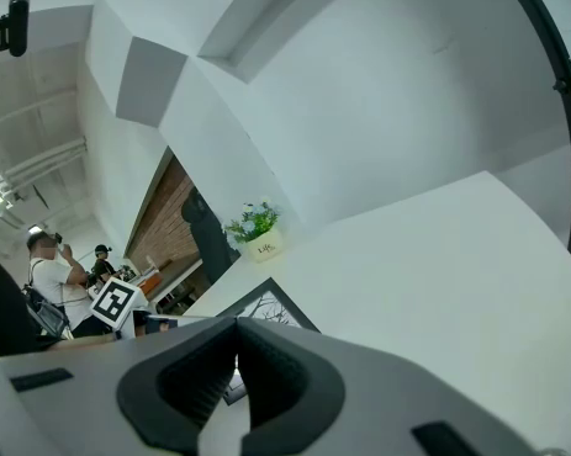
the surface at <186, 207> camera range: 102 cm.
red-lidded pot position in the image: Not found.
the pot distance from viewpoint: 56 cm.
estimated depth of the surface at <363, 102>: 51 cm.
